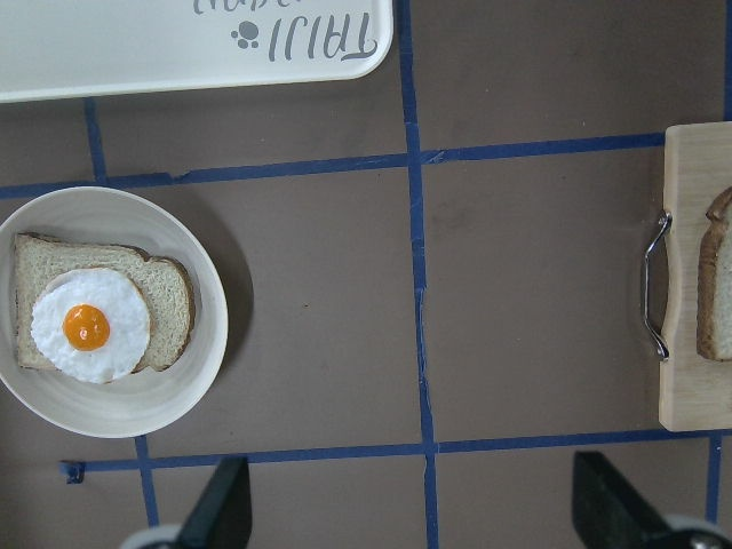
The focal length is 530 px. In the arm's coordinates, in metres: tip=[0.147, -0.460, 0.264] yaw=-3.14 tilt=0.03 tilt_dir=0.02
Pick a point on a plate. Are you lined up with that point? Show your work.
Plate: at (135, 405)
Going straight down, the gripper lands at: (394, 309)
Offset right in the picture ≈ -0.214 m
Offset up in the picture ≈ -0.076 m
Picture right, in the arm's axes = (cos(yaw), sin(yaw)) = (cos(-3.14), sin(-3.14)) = (-1.000, -0.002)
Picture up, in the arm's axes = (-sin(yaw), cos(yaw)) = (0.002, -1.000)
Move = offset right × picture right + offset up × picture up = -0.214 × (-1.000, -0.002) + (-0.076) × (0.002, -1.000) = (0.214, 0.076) m
Target = tip + move = (0.147, -0.460) + (0.214, 0.076) = (0.361, -0.384) m
Length of the move = √(0.214² + 0.076²) = 0.227 m
Lined up (within 0.02 m)? 0.227 ≥ 0.02, so no
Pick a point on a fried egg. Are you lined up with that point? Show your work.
Fried egg: at (89, 325)
Going straight down, the gripper lands at: (394, 309)
Offset right in the picture ≈ -0.232 m
Offset up in the picture ≈ -0.003 m
Picture right, in the arm's axes = (cos(yaw), sin(yaw)) = (cos(-3.14), sin(-3.14)) = (-1.000, -0.002)
Picture up, in the arm's axes = (-sin(yaw), cos(yaw)) = (0.002, -1.000)
Move = offset right × picture right + offset up × picture up = -0.232 × (-1.000, -0.002) + (-0.003) × (0.002, -1.000) = (0.232, 0.003) m
Target = tip + move = (0.147, -0.460) + (0.232, 0.003) = (0.379, -0.457) m
Length of the move = √(0.232² + 0.003²) = 0.232 m
Lined up (within 0.02 m)? 0.232 ≥ 0.02, so no
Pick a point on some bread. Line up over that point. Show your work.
Bread: at (161, 279)
Going straight down, the gripper lands at: (394, 309)
Offset right in the picture ≈ -0.179 m
Offset up in the picture ≈ 0.029 m
Picture right, in the arm's axes = (cos(yaw), sin(yaw)) = (cos(-3.14), sin(-3.14)) = (-1.000, -0.002)
Picture up, in the arm's axes = (-sin(yaw), cos(yaw)) = (0.002, -1.000)
Move = offset right × picture right + offset up × picture up = -0.179 × (-1.000, -0.002) + 0.029 × (0.002, -1.000) = (0.179, -0.029) m
Target = tip + move = (0.147, -0.460) + (0.179, -0.029) = (0.326, -0.489) m
Length of the move = √(0.179² + (-0.029)²) = 0.181 m
Lined up before the move (within 0.02 m)? 0.181 ≥ 0.02, so no
